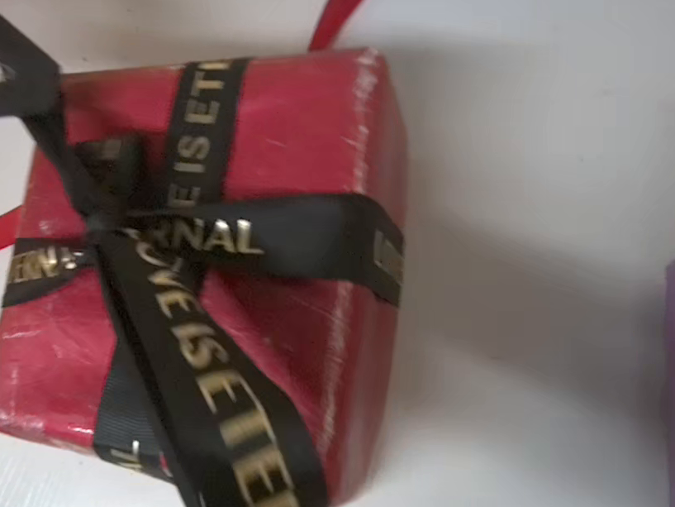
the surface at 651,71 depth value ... 24.9 centimeters.
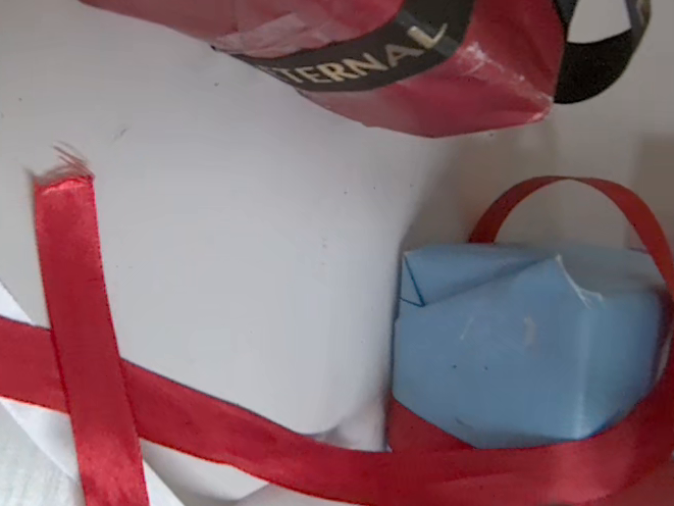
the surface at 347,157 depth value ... 27.1 centimeters.
